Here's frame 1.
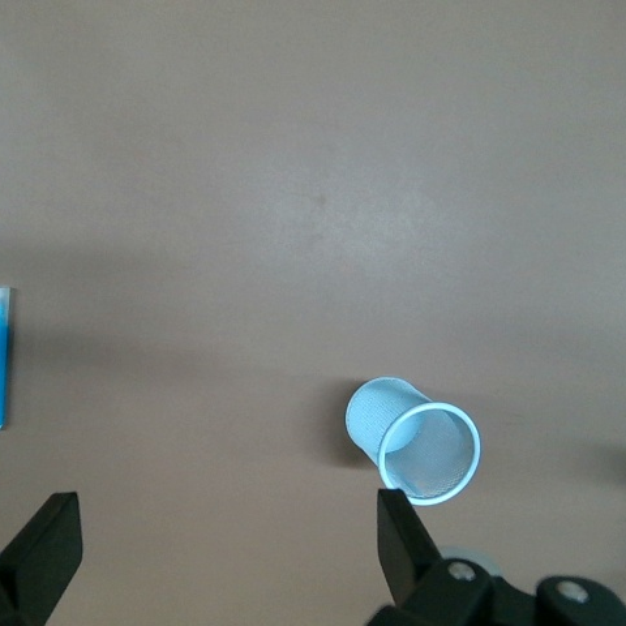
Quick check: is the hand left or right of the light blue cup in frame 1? Left.
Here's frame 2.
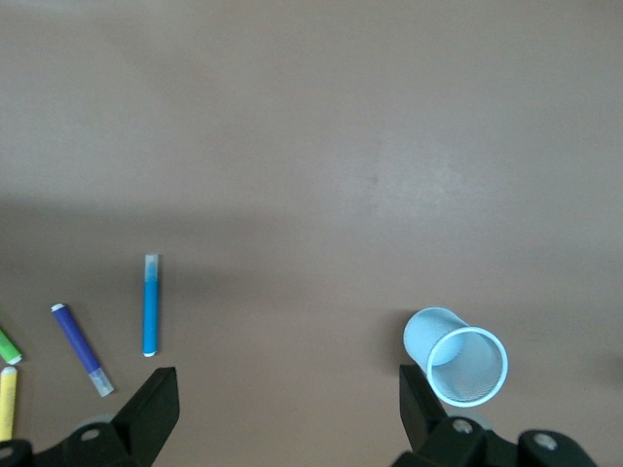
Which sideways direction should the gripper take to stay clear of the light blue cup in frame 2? Left.
